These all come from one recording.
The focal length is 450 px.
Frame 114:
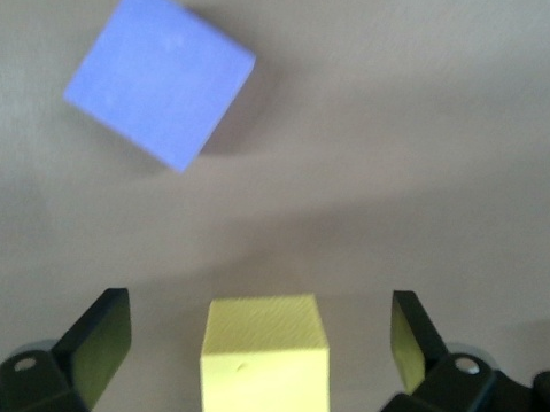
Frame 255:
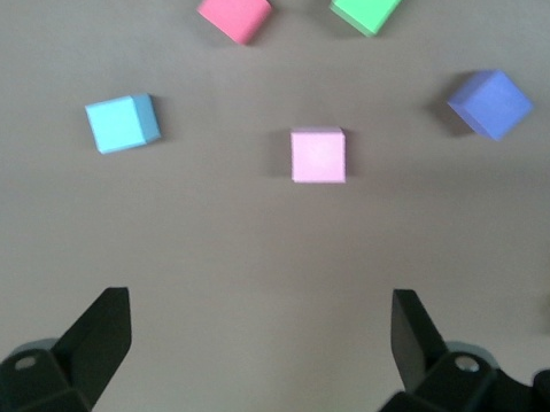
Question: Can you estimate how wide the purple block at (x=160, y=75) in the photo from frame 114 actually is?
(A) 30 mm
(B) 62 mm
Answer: B

